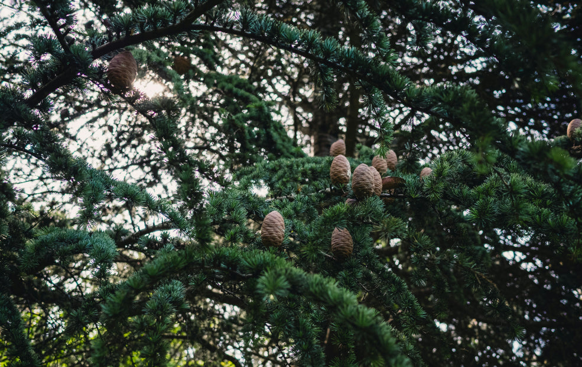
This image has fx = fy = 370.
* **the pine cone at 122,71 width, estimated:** 2.6 inches
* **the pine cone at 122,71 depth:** 30.9 inches
